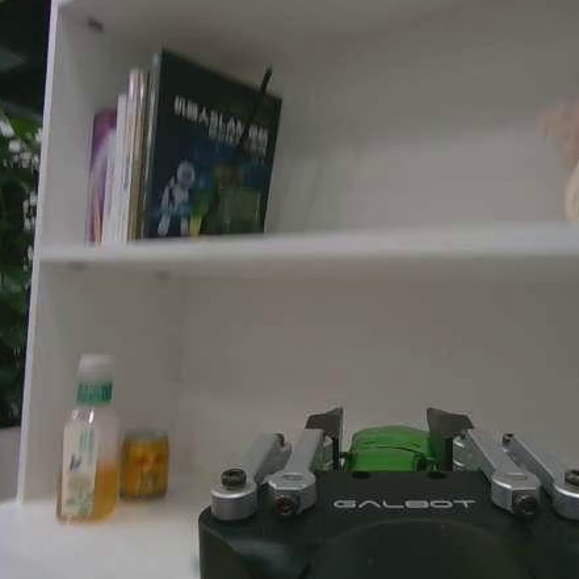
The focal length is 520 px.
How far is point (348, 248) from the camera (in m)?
0.404
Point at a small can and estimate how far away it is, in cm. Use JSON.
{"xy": [145, 474], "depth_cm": 70.1}
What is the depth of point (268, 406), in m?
0.764
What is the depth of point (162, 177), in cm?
65.3
